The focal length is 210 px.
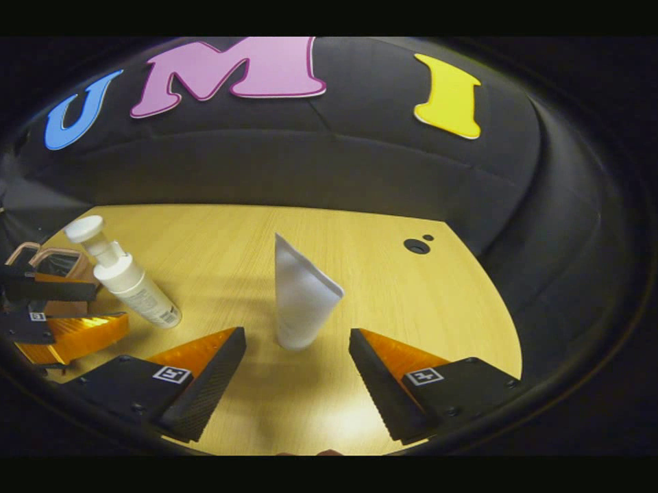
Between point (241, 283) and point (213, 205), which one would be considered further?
point (213, 205)

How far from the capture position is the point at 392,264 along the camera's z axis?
333 mm

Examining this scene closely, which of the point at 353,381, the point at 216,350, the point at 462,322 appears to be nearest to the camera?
the point at 216,350

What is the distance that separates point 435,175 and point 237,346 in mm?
505

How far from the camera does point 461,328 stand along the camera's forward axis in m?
0.236

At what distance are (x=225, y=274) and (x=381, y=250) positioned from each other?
0.854ft

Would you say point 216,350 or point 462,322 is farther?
point 462,322

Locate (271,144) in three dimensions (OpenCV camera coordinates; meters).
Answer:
(-0.101, -0.230, 0.347)

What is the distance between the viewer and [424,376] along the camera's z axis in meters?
0.067

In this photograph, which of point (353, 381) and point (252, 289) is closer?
point (353, 381)

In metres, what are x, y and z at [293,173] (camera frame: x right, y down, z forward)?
(-0.069, -0.174, 0.404)

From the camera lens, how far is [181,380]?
4.9cm

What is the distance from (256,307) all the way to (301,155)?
0.326m

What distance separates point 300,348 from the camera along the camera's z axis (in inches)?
7.36

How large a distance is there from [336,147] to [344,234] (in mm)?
197

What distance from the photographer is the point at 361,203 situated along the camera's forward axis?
472 millimetres

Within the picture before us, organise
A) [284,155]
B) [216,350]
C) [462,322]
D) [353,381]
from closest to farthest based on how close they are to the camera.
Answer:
[216,350] → [353,381] → [462,322] → [284,155]

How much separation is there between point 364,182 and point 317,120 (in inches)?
7.26

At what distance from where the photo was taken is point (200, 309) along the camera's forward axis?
20.3 centimetres

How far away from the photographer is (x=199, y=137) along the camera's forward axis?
29.8 cm

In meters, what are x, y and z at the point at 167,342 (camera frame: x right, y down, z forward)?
(-0.177, 0.121, 0.152)

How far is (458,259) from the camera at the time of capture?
388 millimetres

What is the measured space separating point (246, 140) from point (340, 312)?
0.381m
